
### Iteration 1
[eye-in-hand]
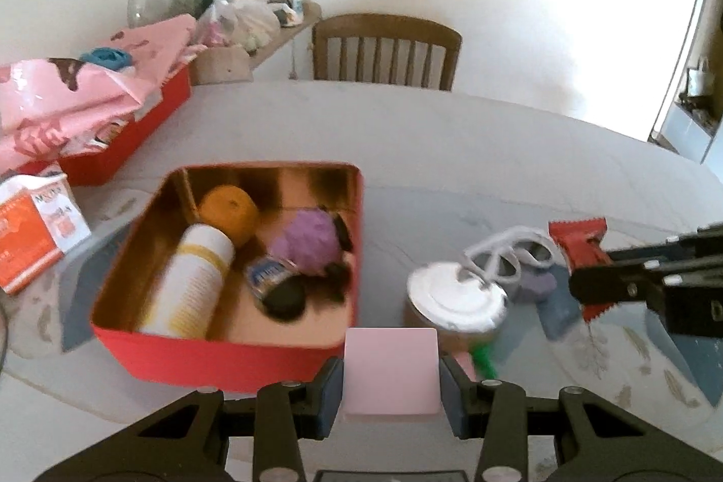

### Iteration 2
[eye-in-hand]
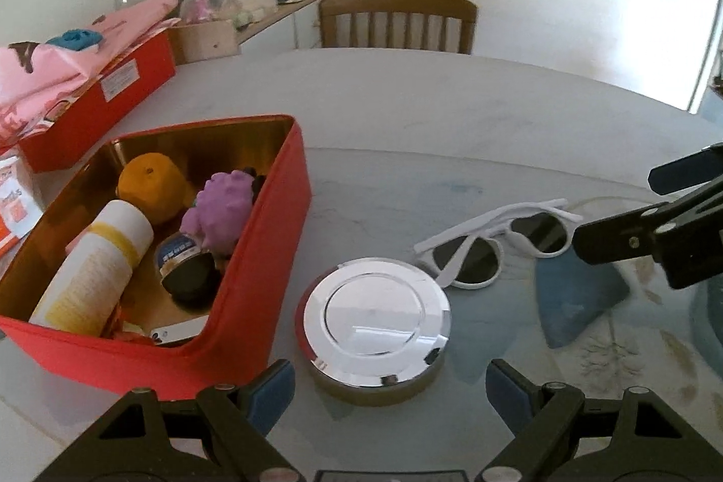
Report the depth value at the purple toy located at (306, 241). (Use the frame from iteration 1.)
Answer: 269 mm
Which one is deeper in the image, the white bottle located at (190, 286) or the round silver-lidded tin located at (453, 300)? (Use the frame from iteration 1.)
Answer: the round silver-lidded tin
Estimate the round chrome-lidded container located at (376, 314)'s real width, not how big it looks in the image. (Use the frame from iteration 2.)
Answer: 73 mm
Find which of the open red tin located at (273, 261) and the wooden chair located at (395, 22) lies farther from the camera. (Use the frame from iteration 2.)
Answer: the wooden chair
